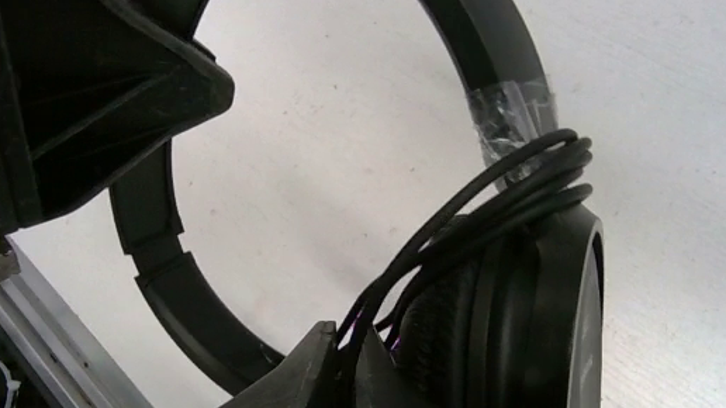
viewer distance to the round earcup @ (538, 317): 0.11 m
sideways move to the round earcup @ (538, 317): right 0.04 m
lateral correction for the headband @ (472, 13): right
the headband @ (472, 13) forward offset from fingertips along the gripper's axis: 0.03 m
